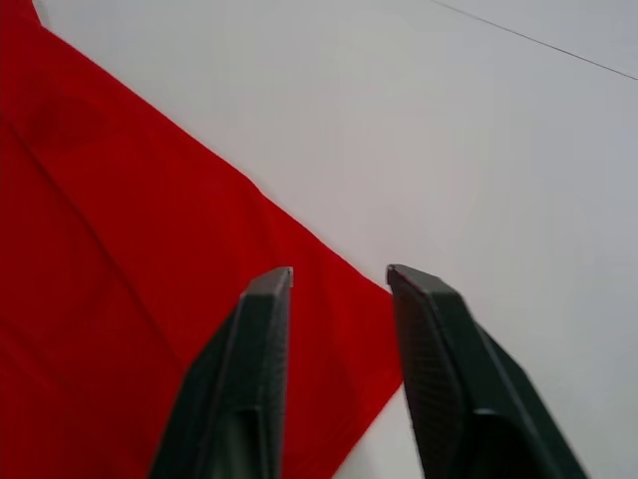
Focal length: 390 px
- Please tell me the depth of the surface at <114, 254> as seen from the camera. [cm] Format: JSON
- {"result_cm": 15.9}
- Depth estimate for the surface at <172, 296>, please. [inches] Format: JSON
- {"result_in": 6.0}
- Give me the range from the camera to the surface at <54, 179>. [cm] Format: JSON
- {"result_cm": 17.8}
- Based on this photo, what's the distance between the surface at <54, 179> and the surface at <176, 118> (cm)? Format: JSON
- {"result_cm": 6.4}
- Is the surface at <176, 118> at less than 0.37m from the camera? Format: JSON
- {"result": true}
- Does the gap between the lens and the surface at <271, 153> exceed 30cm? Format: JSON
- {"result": false}
